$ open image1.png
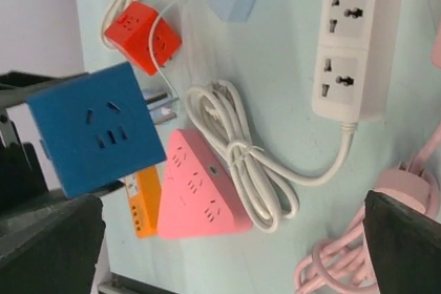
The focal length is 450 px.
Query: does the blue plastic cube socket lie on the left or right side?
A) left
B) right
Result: A) left
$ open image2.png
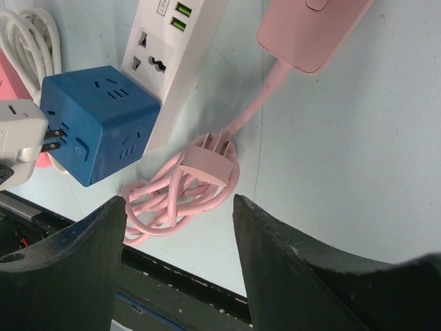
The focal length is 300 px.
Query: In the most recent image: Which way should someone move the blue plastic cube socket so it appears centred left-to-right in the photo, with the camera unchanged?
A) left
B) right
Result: B) right
